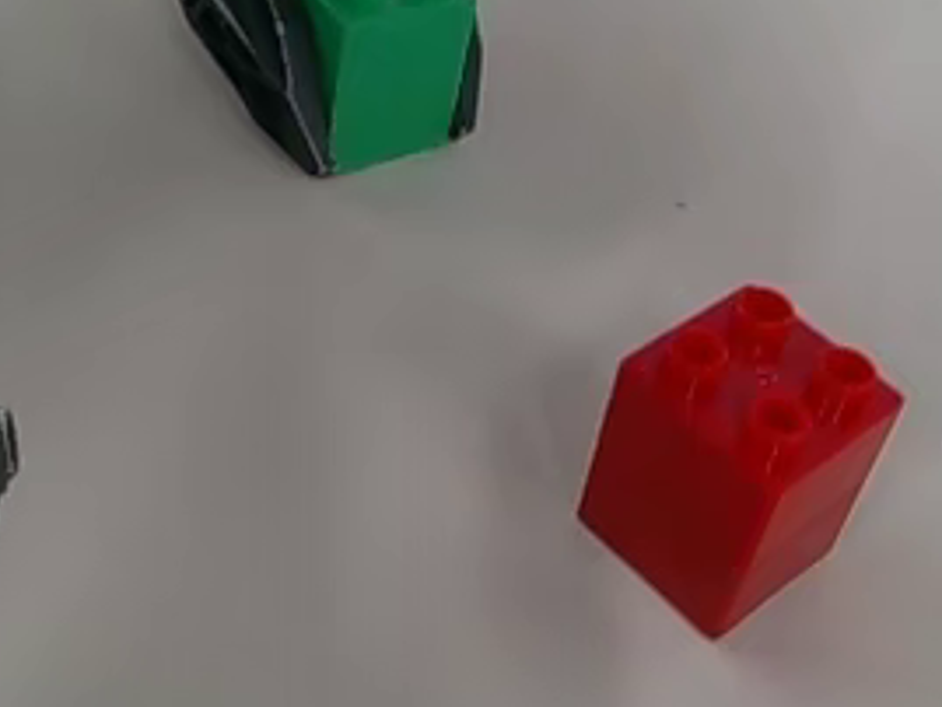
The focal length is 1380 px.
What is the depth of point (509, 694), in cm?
20.6
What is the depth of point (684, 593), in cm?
21.6
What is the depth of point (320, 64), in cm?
27.1
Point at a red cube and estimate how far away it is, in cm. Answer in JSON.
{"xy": [740, 446], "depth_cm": 19.8}
